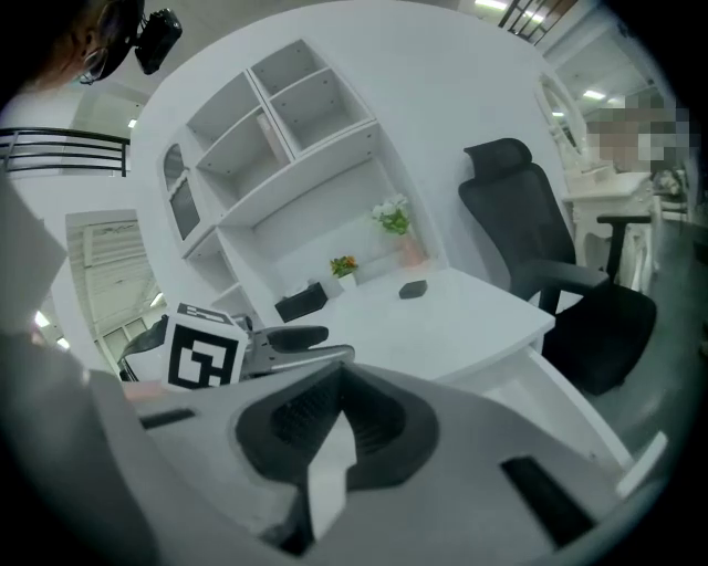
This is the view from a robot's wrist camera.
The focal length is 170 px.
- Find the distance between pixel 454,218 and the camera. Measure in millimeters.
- 645 millimetres.
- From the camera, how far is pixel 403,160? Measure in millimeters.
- 409 millimetres.
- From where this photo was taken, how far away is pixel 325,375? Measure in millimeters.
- 88 millimetres.
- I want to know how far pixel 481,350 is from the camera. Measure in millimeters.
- 173 millimetres.
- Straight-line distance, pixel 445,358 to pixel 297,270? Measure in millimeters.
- 731 millimetres.
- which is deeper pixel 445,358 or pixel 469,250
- Pixel 469,250.
